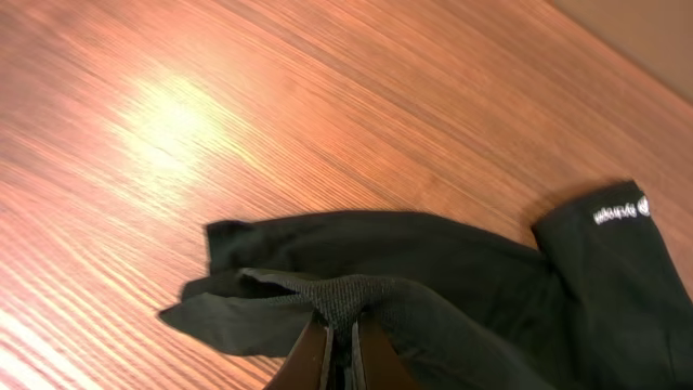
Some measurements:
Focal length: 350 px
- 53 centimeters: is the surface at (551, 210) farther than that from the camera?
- no
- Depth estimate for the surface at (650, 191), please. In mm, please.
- 405 millimeters
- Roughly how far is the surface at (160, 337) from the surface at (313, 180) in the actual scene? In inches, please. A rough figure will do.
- 7 inches
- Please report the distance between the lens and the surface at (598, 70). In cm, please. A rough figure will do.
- 43 centimeters
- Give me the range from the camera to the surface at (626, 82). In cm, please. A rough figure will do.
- 43 centimeters
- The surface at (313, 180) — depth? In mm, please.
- 333 millimeters
